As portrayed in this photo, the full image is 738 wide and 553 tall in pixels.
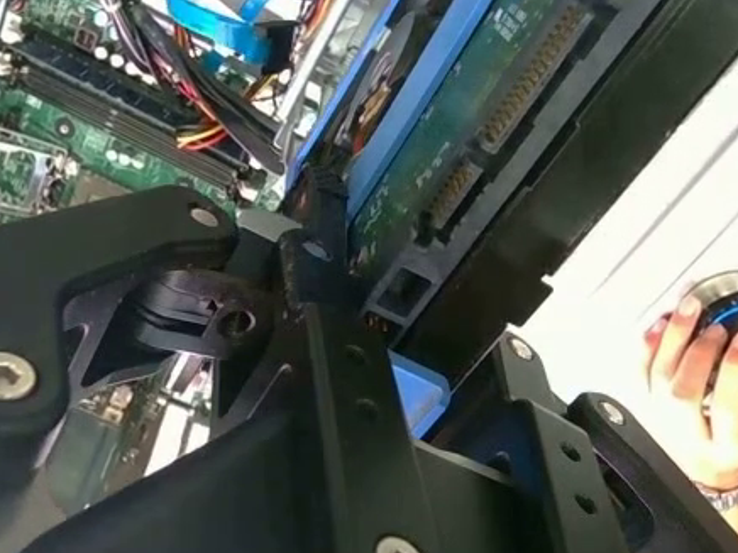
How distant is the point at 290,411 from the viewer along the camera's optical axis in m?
0.083

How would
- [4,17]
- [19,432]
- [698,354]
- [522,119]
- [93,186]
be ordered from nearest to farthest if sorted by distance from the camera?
[19,432], [522,119], [4,17], [93,186], [698,354]

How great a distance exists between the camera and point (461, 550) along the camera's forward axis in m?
0.077

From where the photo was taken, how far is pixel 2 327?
6.8cm

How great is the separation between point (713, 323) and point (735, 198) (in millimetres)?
82

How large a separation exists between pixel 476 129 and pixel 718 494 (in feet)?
1.621

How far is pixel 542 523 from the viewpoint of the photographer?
0.264ft

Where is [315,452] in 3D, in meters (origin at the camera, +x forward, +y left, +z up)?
(0.073, 0.006, -0.019)

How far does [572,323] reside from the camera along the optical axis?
1.608 ft

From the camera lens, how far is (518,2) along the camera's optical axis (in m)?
0.111

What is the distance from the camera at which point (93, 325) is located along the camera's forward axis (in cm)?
9.0

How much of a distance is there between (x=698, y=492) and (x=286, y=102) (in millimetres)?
189

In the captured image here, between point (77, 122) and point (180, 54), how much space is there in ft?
0.362

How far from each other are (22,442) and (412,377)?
2.75 inches

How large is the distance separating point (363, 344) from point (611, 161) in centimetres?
4.8

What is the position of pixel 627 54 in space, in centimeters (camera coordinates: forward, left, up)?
(9.6, -3.6, 3.1)

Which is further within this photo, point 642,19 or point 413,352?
point 413,352

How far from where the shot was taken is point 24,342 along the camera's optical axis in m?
0.068

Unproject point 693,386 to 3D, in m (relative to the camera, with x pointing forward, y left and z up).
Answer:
(0.442, -0.209, -0.071)

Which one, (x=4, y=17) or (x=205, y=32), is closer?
(x=205, y=32)

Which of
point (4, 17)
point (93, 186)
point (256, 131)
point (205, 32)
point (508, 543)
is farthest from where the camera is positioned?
point (93, 186)

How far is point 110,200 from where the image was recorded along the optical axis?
98 millimetres
